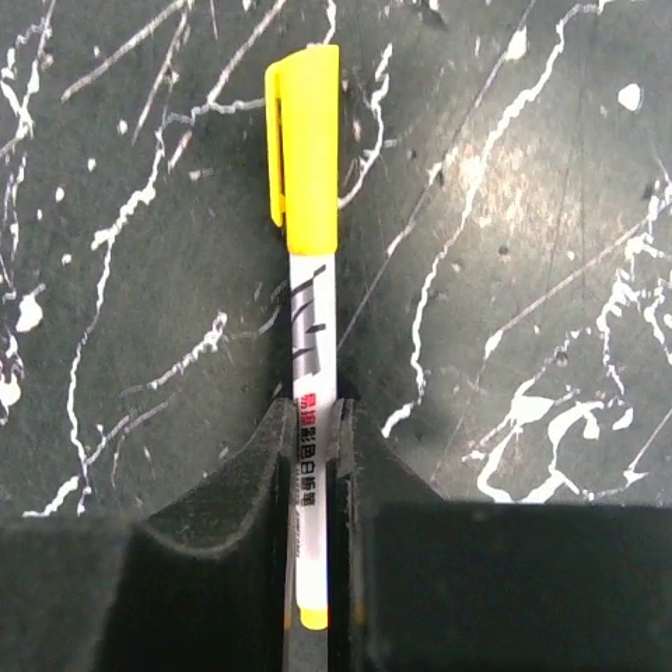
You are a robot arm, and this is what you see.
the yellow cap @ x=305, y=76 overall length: 41 mm
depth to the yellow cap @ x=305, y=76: 118 mm
